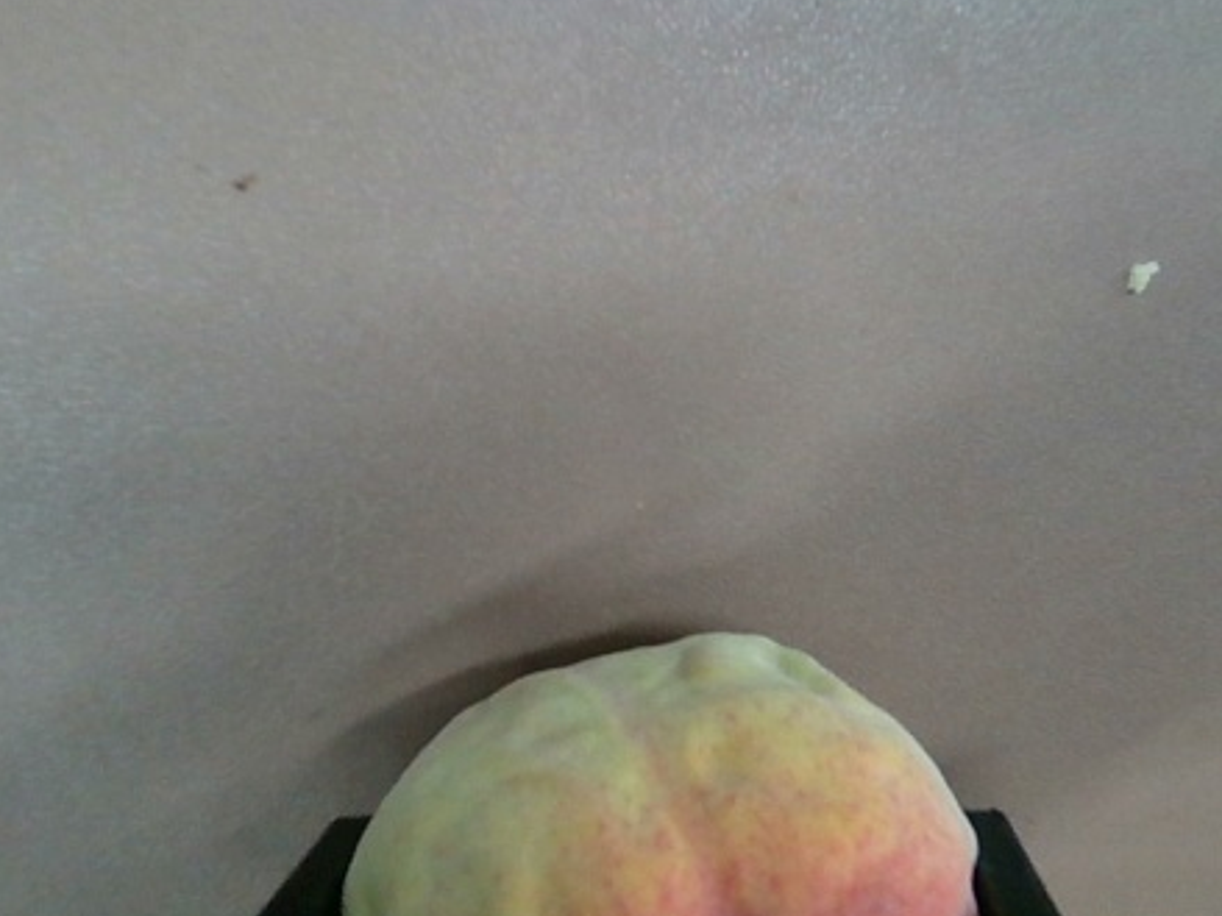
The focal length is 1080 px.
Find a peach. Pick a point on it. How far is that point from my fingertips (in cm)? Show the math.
Where the fingertips would meet: at (670, 842), depth ≈ 16.4 cm
Peach: at (633, 814), depth ≈ 11.5 cm
Ahead = object depth - fingertip depth = 11.5 - 16.4 = -4.9 cm
Right of the fingertips ≈ -0.1 cm
Down from the fingertips ≈ -2.1 cm
Distance = √(ahead² + right² + down²) = √((-4.9)² + (-0.1)² + (-2.1)²) = 5.3 cm
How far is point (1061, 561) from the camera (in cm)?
17.1
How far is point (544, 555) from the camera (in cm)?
15.8
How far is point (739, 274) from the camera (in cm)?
15.3
